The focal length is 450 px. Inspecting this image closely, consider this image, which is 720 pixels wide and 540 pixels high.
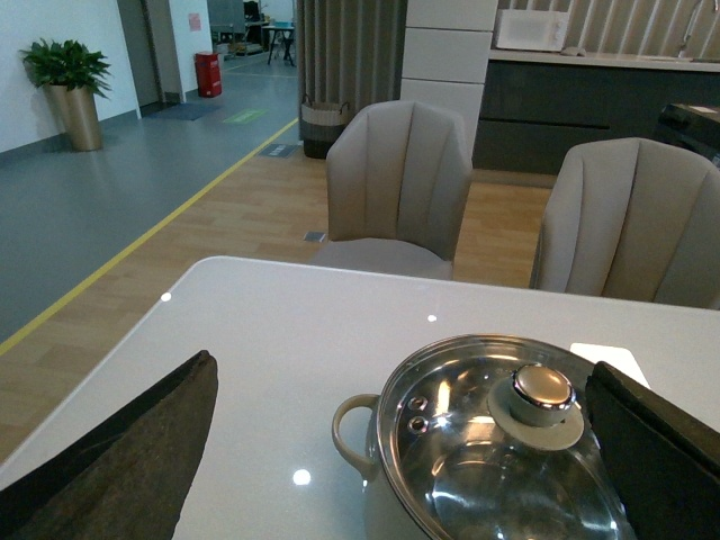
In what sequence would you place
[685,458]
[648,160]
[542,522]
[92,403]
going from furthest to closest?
[648,160] → [92,403] → [542,522] → [685,458]

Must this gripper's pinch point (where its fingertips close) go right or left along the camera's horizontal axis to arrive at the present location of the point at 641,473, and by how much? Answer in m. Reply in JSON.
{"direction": "right", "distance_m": 0.044}

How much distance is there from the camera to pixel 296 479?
462 mm

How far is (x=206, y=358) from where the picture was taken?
9.5 centimetres

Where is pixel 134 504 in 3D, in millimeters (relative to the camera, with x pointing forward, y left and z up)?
(71, 36, -36)

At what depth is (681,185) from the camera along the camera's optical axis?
1.011m

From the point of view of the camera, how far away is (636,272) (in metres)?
1.136

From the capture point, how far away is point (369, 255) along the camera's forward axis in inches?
59.86

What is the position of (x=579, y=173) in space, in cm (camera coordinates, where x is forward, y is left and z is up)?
(105.3, -52.1, 24.2)

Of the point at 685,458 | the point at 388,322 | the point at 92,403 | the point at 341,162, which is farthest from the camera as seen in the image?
the point at 341,162

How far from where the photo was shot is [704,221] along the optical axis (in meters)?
0.998

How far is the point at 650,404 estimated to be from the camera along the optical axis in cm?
8.4

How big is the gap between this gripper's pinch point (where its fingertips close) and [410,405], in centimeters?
30.6

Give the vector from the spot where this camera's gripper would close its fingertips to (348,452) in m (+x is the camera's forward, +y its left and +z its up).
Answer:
(0.249, 0.018, -0.117)

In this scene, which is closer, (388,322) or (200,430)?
(200,430)

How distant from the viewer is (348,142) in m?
1.441

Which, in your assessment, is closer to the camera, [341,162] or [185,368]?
[185,368]

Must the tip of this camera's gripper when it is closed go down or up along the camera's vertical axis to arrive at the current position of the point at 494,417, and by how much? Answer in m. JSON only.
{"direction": "down", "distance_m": 0.081}

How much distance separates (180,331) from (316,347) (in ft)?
0.692

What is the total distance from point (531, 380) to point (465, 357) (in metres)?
0.114

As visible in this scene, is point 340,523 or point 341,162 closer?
point 340,523

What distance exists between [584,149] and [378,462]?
0.978 m

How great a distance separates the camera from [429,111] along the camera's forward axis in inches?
53.49

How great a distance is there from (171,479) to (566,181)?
1150mm

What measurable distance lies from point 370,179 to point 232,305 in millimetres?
899

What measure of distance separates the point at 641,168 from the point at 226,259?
37.78 inches

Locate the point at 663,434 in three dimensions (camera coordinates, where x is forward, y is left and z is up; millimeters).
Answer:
(78, -53, -28)
